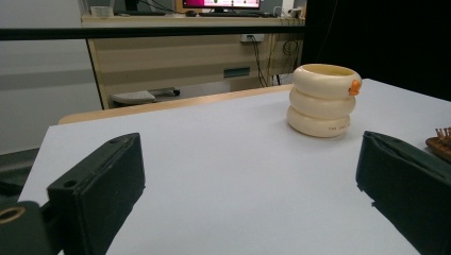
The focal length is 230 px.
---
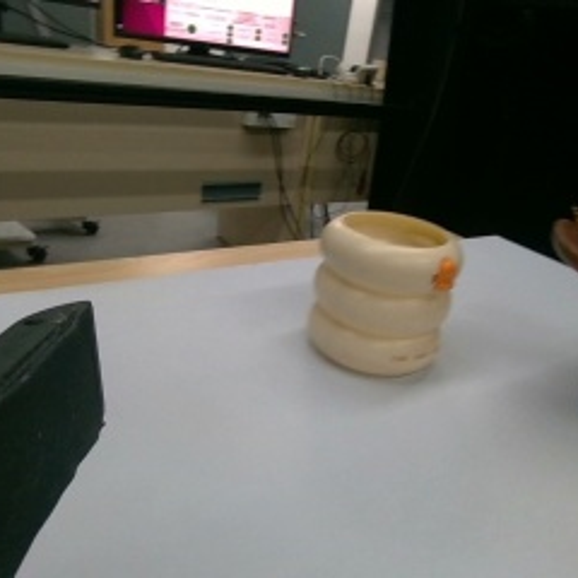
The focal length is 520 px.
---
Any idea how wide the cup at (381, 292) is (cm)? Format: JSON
{"estimate_cm": 9.6}
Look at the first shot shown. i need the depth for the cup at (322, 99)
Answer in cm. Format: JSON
{"estimate_cm": 33.7}
